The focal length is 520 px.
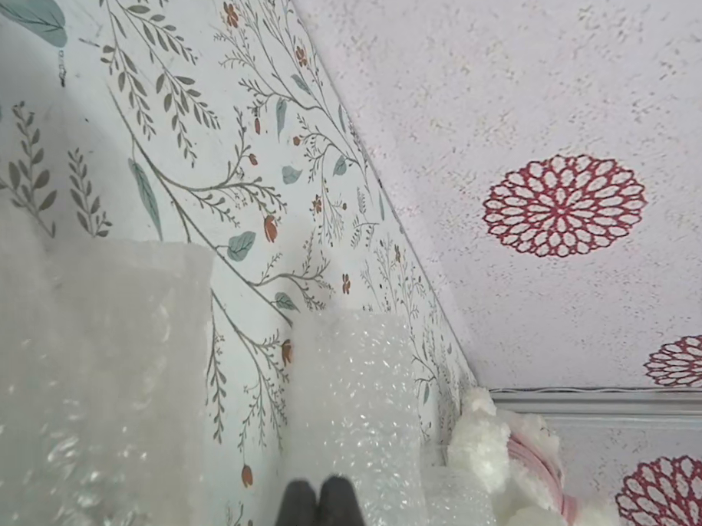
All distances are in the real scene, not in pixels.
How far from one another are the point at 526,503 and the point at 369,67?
0.495 meters

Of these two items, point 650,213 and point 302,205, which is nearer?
point 302,205

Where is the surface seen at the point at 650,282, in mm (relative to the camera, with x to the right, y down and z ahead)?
(376, 19, 675)

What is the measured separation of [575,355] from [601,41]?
53.9 cm

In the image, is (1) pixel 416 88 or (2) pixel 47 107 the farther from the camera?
(1) pixel 416 88

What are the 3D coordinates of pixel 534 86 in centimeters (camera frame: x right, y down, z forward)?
(16.5, -15.3, 46.5)

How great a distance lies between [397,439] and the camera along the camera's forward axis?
30.6cm

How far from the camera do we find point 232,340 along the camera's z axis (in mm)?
274

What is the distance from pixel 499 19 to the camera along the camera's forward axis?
417 millimetres

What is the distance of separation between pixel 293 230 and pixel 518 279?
1.483 feet

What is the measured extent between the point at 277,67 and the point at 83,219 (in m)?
0.191

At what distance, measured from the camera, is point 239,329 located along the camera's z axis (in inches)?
11.09

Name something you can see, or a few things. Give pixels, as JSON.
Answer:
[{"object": "roll", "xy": [62, 433]}]

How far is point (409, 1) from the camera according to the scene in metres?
0.411

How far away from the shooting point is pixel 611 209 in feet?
1.917

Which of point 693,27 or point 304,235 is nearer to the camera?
point 304,235

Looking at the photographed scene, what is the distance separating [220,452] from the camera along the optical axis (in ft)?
0.843

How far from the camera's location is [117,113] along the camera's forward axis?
213 mm
